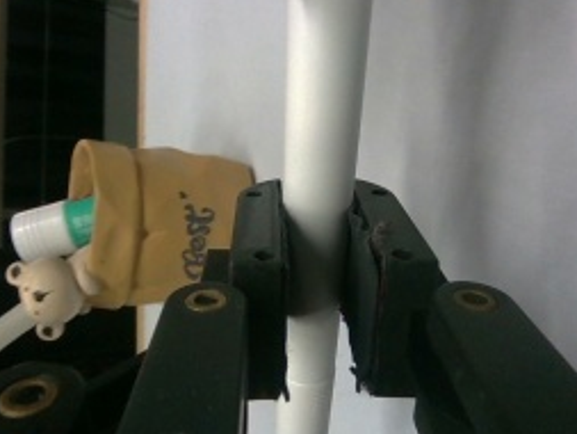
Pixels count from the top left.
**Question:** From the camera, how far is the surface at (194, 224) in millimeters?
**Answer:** 217

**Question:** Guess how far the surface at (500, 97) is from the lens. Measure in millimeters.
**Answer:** 128

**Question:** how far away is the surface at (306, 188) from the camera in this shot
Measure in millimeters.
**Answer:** 87

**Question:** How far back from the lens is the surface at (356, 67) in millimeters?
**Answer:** 78

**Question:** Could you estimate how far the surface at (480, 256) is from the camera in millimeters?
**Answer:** 134

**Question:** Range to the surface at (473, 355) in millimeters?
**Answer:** 61

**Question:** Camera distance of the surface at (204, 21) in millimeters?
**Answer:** 297

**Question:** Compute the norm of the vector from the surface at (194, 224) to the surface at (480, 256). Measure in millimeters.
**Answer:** 124

